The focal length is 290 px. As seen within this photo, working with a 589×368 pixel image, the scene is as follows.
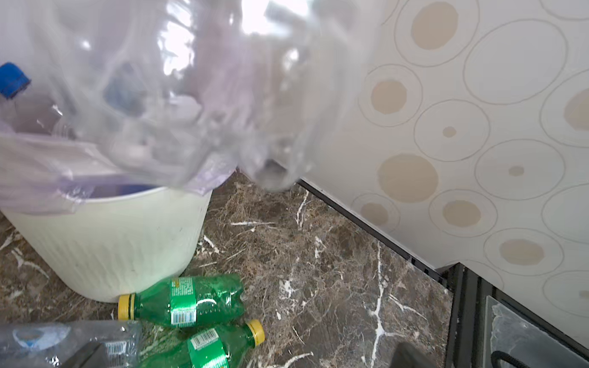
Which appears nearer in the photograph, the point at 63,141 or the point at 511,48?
the point at 63,141

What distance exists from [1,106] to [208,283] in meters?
0.29

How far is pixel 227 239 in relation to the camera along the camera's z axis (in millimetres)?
482

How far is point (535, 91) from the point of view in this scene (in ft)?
1.49

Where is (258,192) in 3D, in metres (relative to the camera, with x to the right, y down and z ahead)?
(-0.076, 0.016, 0.572)

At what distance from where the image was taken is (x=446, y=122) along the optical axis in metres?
0.52

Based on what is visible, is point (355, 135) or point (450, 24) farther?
point (355, 135)

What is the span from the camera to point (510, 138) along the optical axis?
19.51 inches

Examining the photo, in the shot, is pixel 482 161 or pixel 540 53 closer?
pixel 540 53

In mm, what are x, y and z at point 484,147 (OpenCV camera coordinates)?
(297, -53, 517)

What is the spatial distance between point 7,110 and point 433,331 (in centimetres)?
66.2

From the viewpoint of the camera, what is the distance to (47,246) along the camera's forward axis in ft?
0.76

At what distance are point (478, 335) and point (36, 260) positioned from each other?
0.72m

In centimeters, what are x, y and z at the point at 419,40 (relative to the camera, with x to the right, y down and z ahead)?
(18.3, -20.2, 47.8)

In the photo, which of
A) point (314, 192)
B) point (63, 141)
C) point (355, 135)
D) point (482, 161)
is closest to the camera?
point (63, 141)

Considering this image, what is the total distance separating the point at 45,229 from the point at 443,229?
0.65m

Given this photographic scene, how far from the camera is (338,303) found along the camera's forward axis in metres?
0.49

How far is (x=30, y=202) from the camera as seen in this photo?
16.5 cm

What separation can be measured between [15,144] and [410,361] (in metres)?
0.21

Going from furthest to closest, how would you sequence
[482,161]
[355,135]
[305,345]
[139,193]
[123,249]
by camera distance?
[355,135], [482,161], [305,345], [123,249], [139,193]

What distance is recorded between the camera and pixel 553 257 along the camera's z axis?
0.56 m

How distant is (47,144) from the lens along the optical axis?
0.14 meters

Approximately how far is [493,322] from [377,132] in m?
0.38
